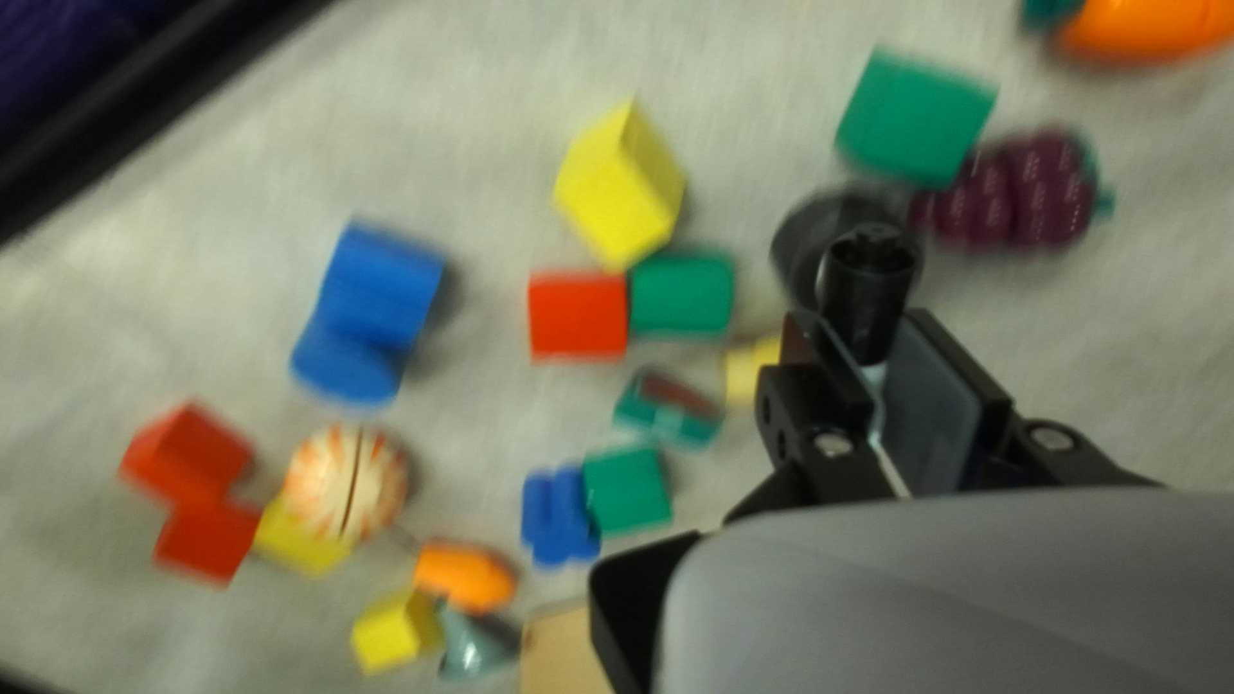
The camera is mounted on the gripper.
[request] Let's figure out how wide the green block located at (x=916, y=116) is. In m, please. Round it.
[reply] 0.05m
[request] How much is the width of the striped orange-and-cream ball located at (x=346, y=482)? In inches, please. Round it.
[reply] 2in
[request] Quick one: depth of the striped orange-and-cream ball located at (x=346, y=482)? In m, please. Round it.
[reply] 0.31m
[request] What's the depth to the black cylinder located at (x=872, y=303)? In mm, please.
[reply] 147mm
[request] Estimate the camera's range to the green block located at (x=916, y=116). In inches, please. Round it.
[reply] 9in
